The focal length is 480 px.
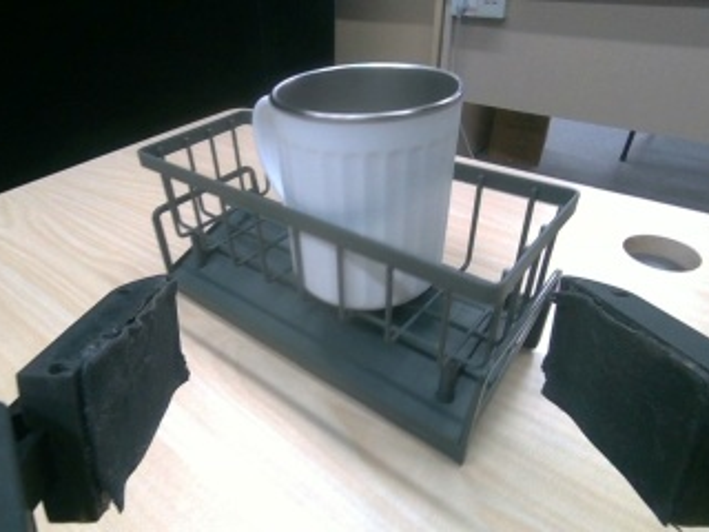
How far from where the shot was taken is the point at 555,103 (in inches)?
61.15

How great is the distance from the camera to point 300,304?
0.29 metres

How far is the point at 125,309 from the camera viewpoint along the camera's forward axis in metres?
0.08

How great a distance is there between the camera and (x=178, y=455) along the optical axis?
23.1 centimetres

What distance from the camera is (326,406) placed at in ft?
0.84

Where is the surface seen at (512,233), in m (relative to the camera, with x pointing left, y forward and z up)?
(-0.126, 0.397, 0.026)

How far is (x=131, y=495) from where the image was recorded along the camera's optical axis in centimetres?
21.4

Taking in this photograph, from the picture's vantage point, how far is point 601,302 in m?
0.09

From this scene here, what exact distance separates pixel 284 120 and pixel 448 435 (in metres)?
0.16

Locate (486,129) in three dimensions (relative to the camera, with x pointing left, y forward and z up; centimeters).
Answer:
(-53.5, 202.0, 56.0)

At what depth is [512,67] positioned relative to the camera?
1562 mm

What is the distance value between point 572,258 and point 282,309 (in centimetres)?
22.2

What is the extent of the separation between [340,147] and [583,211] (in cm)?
31.2

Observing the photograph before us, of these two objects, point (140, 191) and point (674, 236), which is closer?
point (674, 236)

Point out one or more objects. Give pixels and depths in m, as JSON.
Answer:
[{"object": "mug", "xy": [364, 167], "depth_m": 0.192}]

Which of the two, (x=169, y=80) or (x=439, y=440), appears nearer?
(x=439, y=440)

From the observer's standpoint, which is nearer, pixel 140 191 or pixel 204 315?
pixel 204 315

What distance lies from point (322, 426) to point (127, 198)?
0.33m
